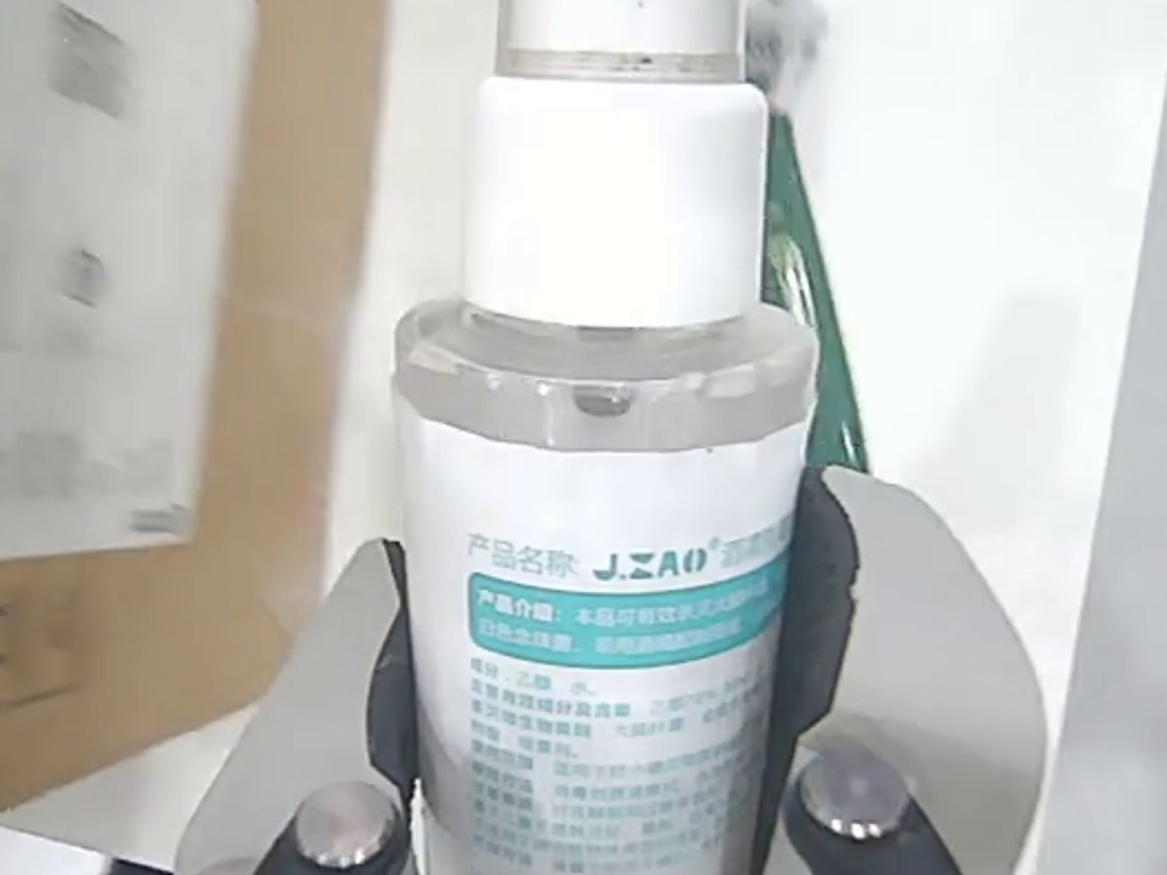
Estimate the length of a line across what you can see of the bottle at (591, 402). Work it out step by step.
True size ≈ 3.8 cm
Edge pixels: (396, 402), (812, 402)
Size in the image = 812 - 396 = 416 px
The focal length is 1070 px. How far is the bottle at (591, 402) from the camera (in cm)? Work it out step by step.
Depth = focal length * true size / size in the image = 1070 * 3.8 / 416 = 9.8 cm
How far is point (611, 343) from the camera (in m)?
0.094
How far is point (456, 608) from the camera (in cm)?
10.2
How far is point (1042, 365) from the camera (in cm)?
26.2
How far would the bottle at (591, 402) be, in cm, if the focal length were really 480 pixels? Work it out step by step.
Depth = focal length * true size / size in the image = 480 * 3.8 / 416 = 4.4 cm
